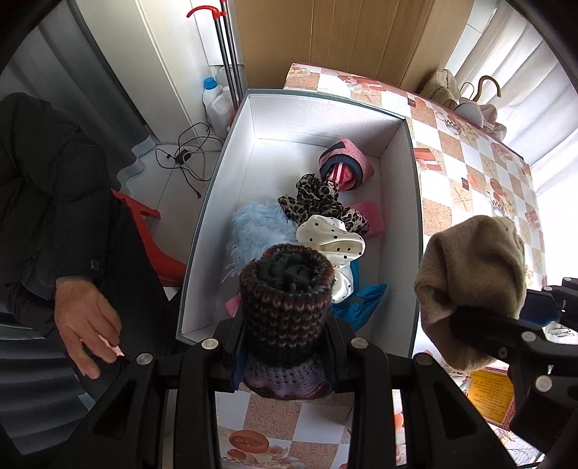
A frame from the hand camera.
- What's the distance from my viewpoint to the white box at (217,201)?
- 20.9 cm
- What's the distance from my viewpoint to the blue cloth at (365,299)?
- 21.4 cm
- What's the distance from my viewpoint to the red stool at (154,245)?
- 62.1 cm
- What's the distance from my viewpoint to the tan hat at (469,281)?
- 6.7 cm
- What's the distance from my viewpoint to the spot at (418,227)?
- 18.0 cm
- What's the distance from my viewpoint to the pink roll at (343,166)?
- 25.7 cm
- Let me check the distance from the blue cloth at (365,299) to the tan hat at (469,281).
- 15.3 cm
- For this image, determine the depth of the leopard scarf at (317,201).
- 24.3 cm
